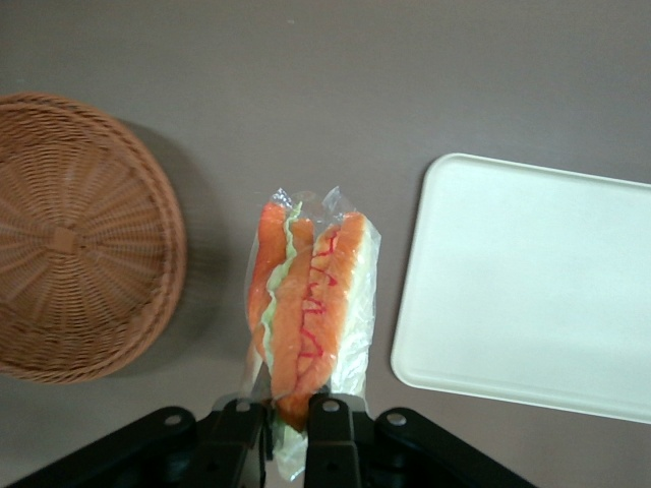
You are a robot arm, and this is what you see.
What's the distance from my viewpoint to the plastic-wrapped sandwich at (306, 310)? That's 13.2 cm.
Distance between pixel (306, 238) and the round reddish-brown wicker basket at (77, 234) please Roughly 37.9 cm in a straight line.
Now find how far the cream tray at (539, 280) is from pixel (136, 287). ~45.1 cm
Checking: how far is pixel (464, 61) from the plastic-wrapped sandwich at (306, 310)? 39.2 cm or so.
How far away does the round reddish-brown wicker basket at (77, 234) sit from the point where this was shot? It's about 42.8 cm away.
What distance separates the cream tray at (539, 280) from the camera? About 44.2 cm.
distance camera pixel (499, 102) Somewhere near 42.2 cm.
